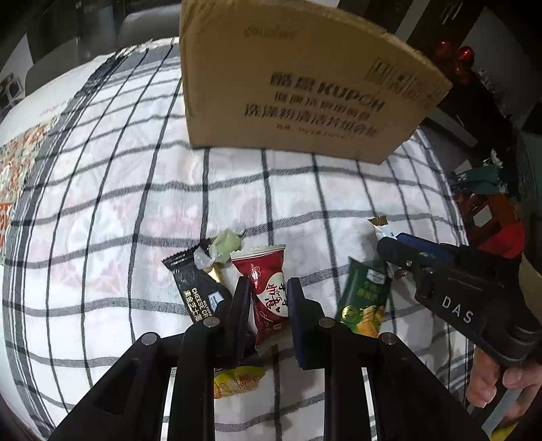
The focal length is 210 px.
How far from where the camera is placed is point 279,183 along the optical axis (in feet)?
0.643

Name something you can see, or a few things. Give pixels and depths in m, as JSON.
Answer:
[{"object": "black bar", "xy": [193, 288], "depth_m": 0.140}, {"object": "table", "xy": [119, 210], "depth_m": 0.157}, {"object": "green biscuit packet", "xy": [364, 302], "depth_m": 0.157}, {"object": "yellow wrapper", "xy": [237, 382], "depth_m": 0.113}, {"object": "cardboard box", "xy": [305, 92], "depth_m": 0.136}, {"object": "red packet", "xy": [268, 288], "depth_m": 0.117}]

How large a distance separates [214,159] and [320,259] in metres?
0.138

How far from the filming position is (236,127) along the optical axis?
172mm

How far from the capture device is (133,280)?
140mm

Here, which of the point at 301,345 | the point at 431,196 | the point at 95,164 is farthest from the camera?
the point at 431,196

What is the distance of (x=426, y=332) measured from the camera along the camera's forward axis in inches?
6.52

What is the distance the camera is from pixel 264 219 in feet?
0.589

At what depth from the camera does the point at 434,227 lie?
22.1 centimetres

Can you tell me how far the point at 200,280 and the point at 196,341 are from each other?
8.0 cm

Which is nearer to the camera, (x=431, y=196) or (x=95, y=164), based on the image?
(x=95, y=164)

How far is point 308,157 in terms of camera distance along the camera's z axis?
0.215 meters

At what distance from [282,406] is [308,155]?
0.804 feet

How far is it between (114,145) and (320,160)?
0.243 metres

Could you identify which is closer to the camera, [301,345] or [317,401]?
[301,345]

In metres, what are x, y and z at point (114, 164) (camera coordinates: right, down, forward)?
(-0.167, -0.072, 0.172)

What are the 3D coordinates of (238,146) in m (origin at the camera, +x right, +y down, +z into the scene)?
(-0.031, -0.085, 0.198)

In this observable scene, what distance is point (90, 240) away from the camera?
142 mm
